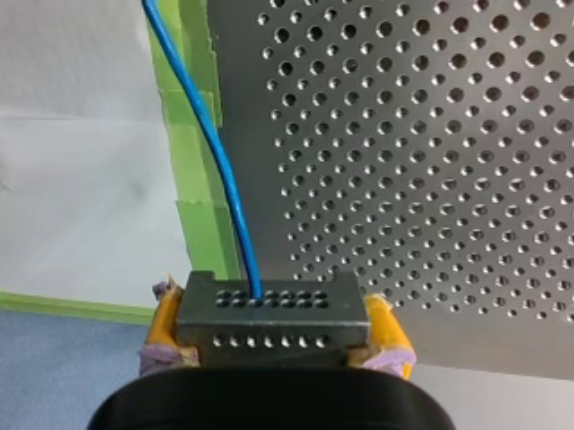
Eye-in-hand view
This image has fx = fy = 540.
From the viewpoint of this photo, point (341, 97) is 34 centimetres away.
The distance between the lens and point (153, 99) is 37 centimetres.
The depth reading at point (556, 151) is 33 centimetres.
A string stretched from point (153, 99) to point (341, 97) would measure 13 centimetres.
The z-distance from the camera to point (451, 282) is 40 centimetres.
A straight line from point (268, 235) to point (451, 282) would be 14 centimetres long.
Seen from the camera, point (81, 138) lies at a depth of 41 centimetres.
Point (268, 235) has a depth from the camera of 42 centimetres.
